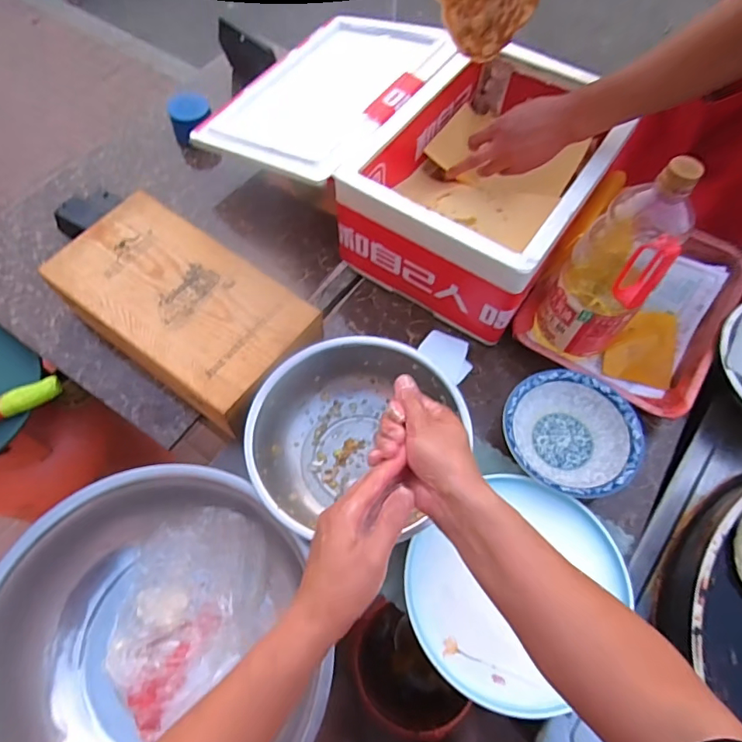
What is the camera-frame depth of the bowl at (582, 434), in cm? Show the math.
Edge pixels: (502, 432), (643, 432)
Real size parallel to the image plane ≈ 18.7 cm
Size in the image = 643 - 502 = 141 px
Focal length ≈ 480 px
Depth = focal length × real size / size in the image = 480 × 18.7 / 141 = 63.7 cm
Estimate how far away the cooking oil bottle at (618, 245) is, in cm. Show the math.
Edge pixels: (696, 159), (551, 350)
Real size parallel to the image plane ≈ 29.9 cm
Size in the image = √((696 - 551)² + (350 - 159)²) = 240 px
Depth = focal length × real size / size in the image = 480 × 29.9 / 240 = 59.8 cm
